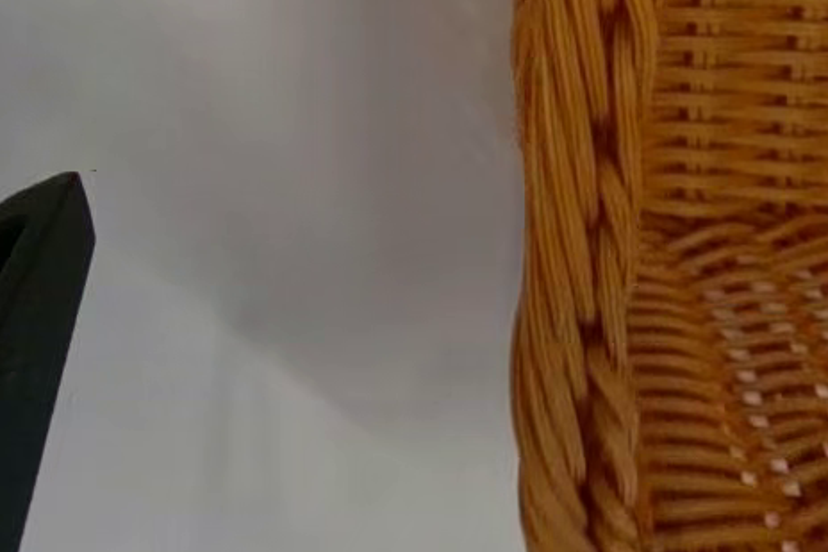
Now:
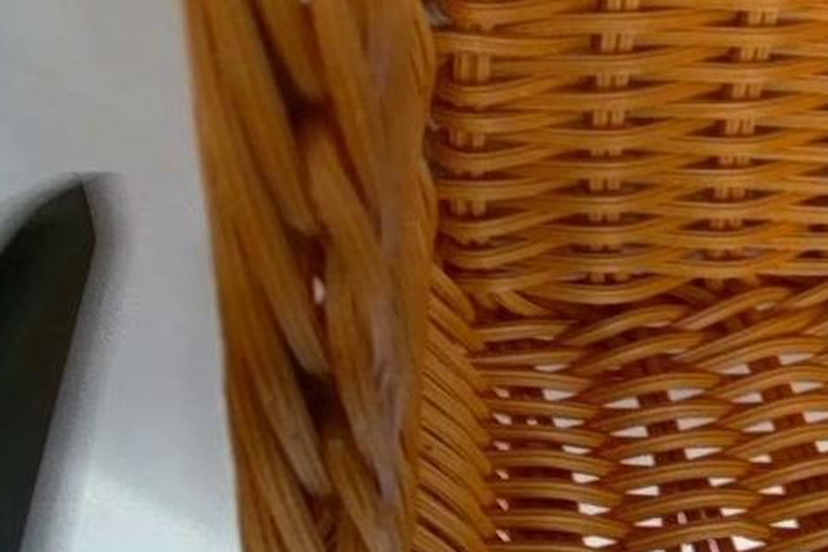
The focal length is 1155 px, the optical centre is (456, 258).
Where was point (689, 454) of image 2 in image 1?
[772, 328]
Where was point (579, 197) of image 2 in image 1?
[667, 135]
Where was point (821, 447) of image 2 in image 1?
out of view
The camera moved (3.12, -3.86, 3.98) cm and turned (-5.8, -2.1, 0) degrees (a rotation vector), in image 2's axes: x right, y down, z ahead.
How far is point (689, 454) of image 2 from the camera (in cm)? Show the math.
Same point in image 1: (772, 328)
Lens distortion: small
With the camera's turn undone = (772, 328) rotated by (5.8, 2.1, 0) degrees = (818, 211)
Parallax in y = 211 - 454 = -243 px
Pixels from centre = 211 - 258 = -47 px
Depth = (focal length * move down - pixels from centre * move ahead) / parallax = (1155 * (-3.86) - (-47) * 3.98) / (-243) = (-4458.3 - (-187.06)) / (-243) = -4271.24 / (-243) = 17.6 cm
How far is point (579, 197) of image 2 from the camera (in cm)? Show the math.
Same point in image 1: (667, 135)
Lens distortion: small
With the camera's turn undone = (667, 135) rotated by (5.8, 2.1, 0) degrees = (715, 14)
Parallax in y = 14 - 197 = -183 px
Pixels from centre = 14 - 258 = -244 px
Depth = (focal length * move down - pixels from centre * move ahead) / parallax = (1155 * (-3.86) - (-244) * 3.98) / (-183) = (-4458.3 - (-971.12)) / (-183) = -3487.18 / (-183) = 19.1 cm
